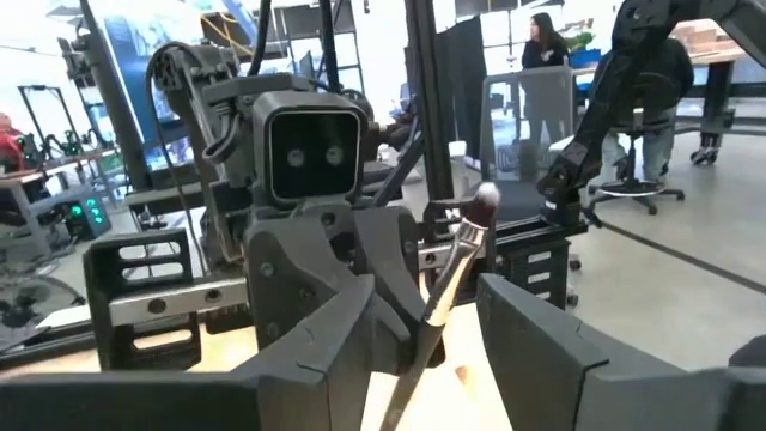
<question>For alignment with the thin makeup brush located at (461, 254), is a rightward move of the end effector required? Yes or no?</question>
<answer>Yes</answer>
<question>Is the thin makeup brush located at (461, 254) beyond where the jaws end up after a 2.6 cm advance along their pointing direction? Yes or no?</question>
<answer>No</answer>
